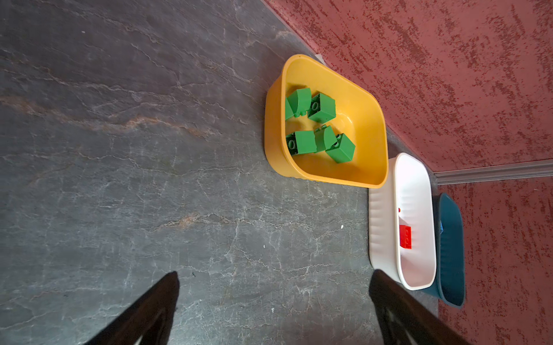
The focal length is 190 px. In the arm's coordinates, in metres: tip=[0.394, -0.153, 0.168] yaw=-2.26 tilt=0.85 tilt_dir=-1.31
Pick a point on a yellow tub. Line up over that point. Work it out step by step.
Yellow tub: pixel (368, 134)
Spot straight below the gripper: (195, 242)
Gap right in the picture: about 0.308 m
Gap up in the picture: about 0.175 m
Picture right, in the arm's axes = (cos(yaw), sin(yaw)) = (cos(-2.26), sin(-2.26)) = (-0.636, -0.772)
Picture up, in the arm's axes = (-sin(yaw), cos(yaw)) = (0.772, -0.636)
Move = gap right * picture right + gap up * picture up = 0.308 * (-0.636, -0.772) + 0.175 * (0.772, -0.636) = (-0.061, -0.349) m
Target = tip + move = (0.394, -0.153) + (-0.061, -0.349) = (0.333, -0.502) m
Length of the move = sqrt((-0.061)^2 + (-0.349)^2) = 0.354 m
Lined up already (within 0.02 m)? 0.354 >= 0.02, so no
